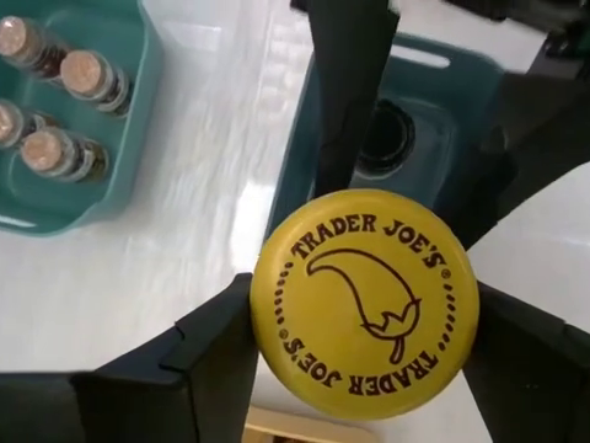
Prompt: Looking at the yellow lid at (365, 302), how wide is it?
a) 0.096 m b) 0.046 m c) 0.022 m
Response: b

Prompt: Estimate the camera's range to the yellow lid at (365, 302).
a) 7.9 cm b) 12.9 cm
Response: a

